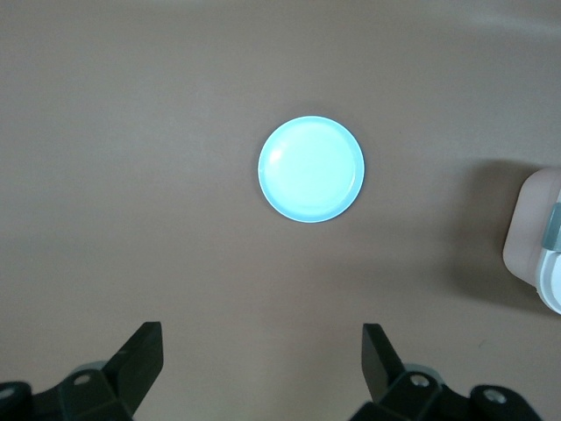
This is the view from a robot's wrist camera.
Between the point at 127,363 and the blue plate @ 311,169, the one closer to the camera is the point at 127,363.
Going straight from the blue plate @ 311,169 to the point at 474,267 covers 0.347 metres.
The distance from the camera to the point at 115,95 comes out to 0.623 metres.
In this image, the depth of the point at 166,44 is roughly 0.607 metres.
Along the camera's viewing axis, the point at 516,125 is 0.585 metres out.
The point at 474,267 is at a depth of 0.616 metres.
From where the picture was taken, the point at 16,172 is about 0.652 metres away.
